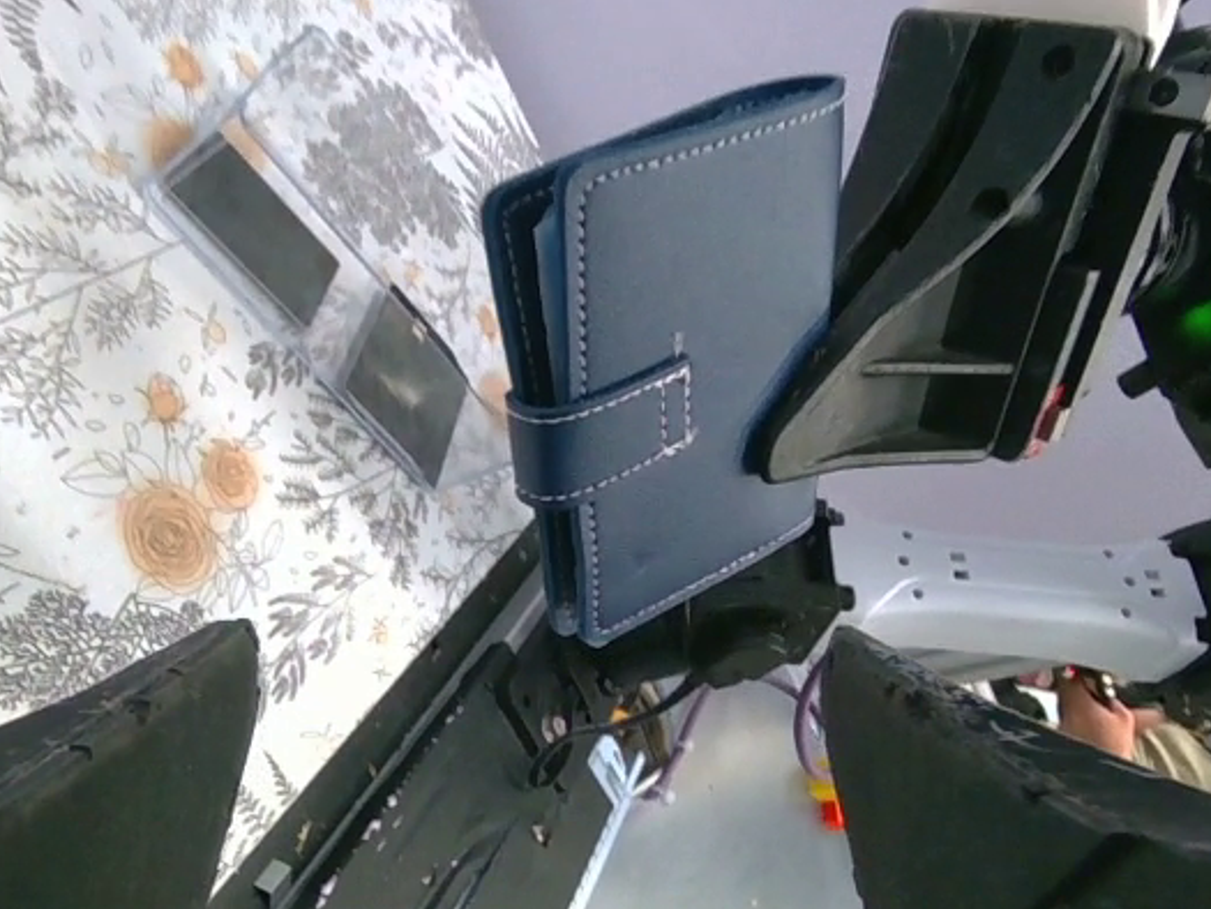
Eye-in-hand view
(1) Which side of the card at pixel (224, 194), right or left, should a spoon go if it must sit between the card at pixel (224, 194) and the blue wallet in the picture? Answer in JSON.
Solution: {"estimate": "right"}
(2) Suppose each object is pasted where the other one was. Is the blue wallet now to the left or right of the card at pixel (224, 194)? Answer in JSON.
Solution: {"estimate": "left"}
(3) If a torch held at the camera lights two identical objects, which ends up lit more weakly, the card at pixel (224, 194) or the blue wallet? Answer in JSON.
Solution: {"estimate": "the card"}
